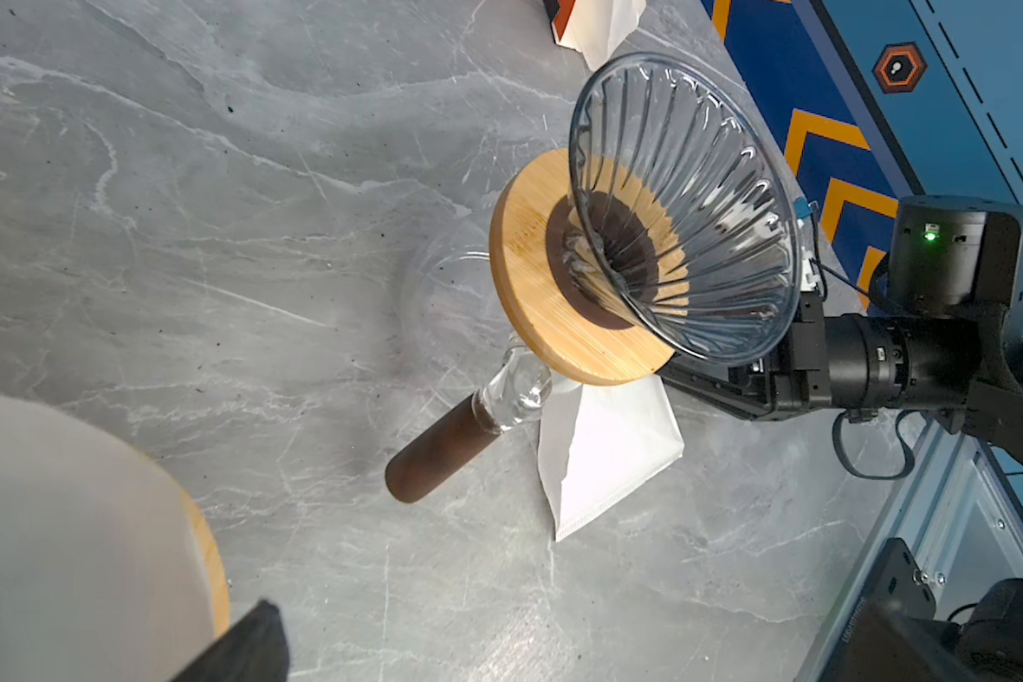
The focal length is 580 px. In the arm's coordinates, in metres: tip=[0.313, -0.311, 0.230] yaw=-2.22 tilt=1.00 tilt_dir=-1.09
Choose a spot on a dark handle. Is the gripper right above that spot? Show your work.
Dark handle: at (452, 441)
Going straight down, the gripper lands at: (299, 597)
Offset right in the picture ≈ 0.035 m
Offset up in the picture ≈ 0.056 m
Picture right, in the arm's axes = (cos(yaw), sin(yaw)) = (cos(-2.22), sin(-2.22)) = (-0.605, -0.797)
Picture up, in the arm's axes = (-sin(yaw), cos(yaw)) = (0.797, -0.605)
Move = offset right × picture right + offset up × picture up = 0.035 × (-0.605, -0.797) + 0.056 × (0.797, -0.605) = (0.023, -0.062) m
Target = tip + move = (0.313, -0.311) + (0.023, -0.062) = (0.336, -0.373) m
Length of the move = √(0.023² + (-0.062)²) = 0.066 m
Lined up (within 0.02 m)? 0.066 ≥ 0.02, so no
